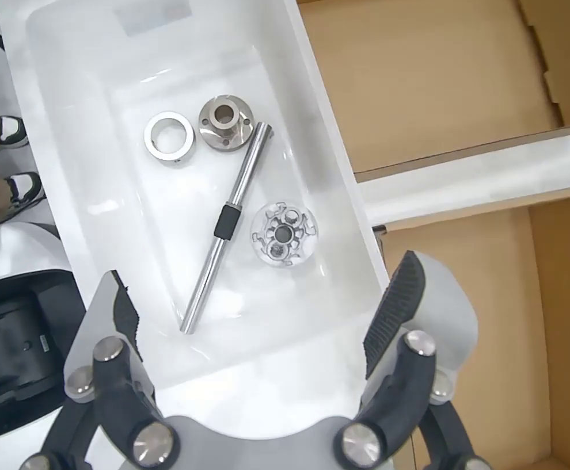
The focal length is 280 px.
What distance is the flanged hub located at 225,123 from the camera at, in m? ~0.277 metres
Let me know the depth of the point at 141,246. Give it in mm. ~283 millimetres
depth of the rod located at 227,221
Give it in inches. ~10.9 inches
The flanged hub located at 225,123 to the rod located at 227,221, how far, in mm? ~99 millimetres
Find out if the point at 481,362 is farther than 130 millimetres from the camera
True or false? true
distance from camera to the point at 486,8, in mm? ~316 millimetres
